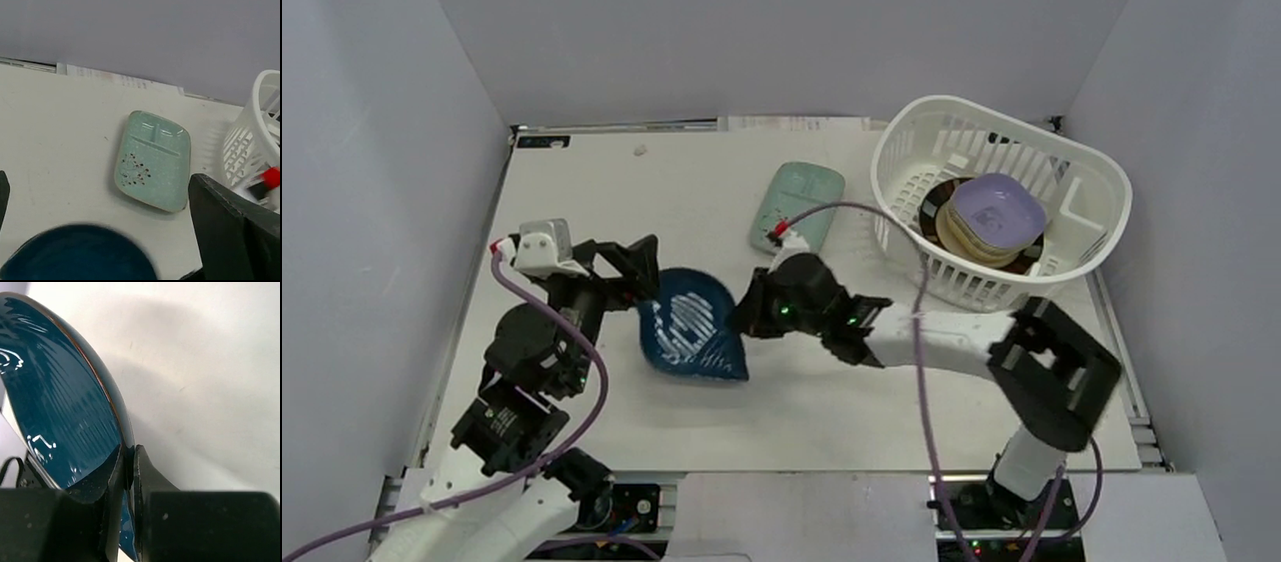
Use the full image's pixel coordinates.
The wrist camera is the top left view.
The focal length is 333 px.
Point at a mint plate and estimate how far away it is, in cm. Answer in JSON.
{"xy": [153, 161], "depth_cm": 61.1}
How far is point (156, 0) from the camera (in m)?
0.66
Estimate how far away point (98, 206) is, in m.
0.52
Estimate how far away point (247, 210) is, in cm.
9.8
